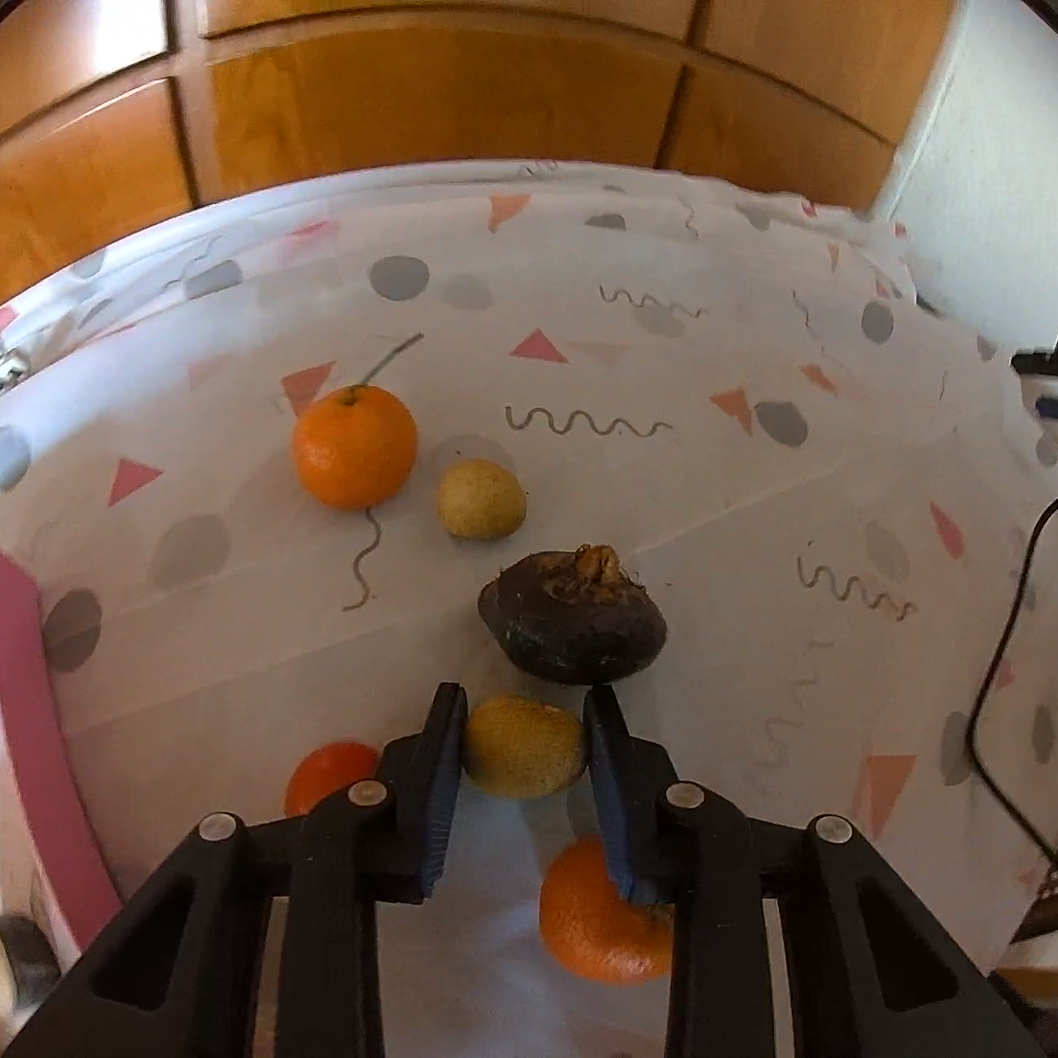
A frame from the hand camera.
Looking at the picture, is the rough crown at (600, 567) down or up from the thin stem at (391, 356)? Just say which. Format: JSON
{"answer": "down"}
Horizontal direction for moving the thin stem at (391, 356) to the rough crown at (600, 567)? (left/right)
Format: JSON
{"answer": "right"}
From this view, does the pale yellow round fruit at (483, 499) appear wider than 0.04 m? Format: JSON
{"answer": false}
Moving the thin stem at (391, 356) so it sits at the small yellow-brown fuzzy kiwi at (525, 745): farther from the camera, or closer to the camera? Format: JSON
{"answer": "closer"}
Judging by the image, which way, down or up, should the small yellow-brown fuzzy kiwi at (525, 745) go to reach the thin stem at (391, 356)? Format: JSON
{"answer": "up"}
